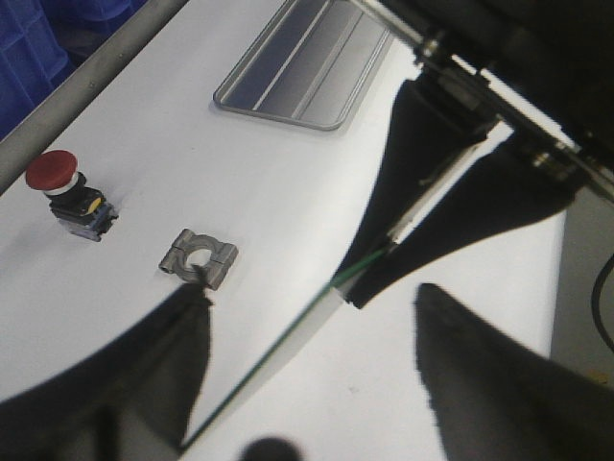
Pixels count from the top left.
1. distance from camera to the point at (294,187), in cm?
approximately 41.7 cm
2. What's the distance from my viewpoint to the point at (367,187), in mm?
approximately 407 mm
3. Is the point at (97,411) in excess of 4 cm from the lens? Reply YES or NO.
YES
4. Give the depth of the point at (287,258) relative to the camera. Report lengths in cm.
approximately 37.3 cm
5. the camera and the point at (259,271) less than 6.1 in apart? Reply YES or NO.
NO
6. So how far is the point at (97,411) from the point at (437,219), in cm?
approximately 9.3 cm
